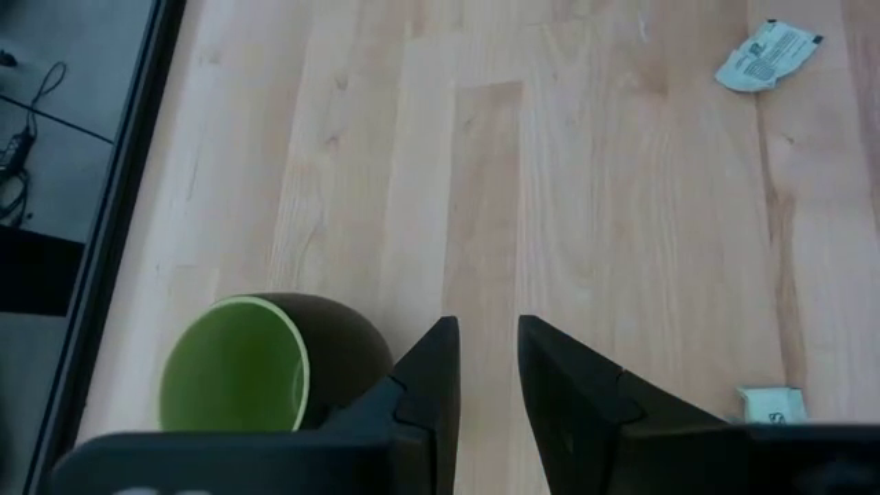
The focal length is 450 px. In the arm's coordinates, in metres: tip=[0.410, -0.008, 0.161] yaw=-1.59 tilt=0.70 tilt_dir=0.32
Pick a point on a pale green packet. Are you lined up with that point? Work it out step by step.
Pale green packet: at (767, 57)
Going straight down, the gripper lands at: (537, 365)
Error right in the picture ≈ 0.148 m
Error up in the picture ≈ 0.175 m
Picture right, in the arm's axes = (cos(yaw), sin(yaw)) = (cos(-1.59), sin(-1.59)) = (-0.019, -1.000)
Picture up, in the arm's axes = (-sin(yaw), cos(yaw)) = (1.000, -0.019)
Move = error right · picture right + error up · picture up = 0.148 · (-0.019, -1.000) + 0.175 · (1.000, -0.019) = (0.172, -0.151) m
Target = tip + move = (0.410, -0.008) + (0.172, -0.151) = (0.582, -0.159) m
Length of the move = √(0.172² + (-0.151)²) = 0.229 m
Lined up (within 0.02 m)? 0.229 ≥ 0.02, so no
